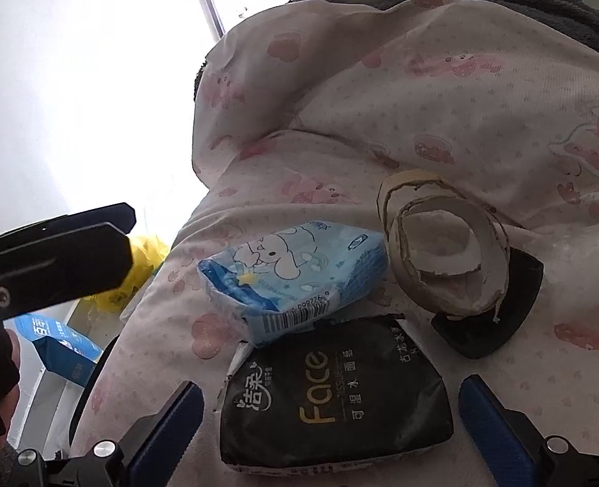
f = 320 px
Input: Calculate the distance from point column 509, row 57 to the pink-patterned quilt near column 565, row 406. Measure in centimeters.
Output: 20.2 cm
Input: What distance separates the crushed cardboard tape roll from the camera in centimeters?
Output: 14.6 cm
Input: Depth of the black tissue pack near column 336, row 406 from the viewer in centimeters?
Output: 8.4 cm
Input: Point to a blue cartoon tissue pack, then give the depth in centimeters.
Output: column 290, row 276, 12.8 cm
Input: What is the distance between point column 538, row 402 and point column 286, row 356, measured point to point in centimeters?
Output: 9.4 cm
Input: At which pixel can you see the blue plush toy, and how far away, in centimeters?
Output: I can't spot any blue plush toy.
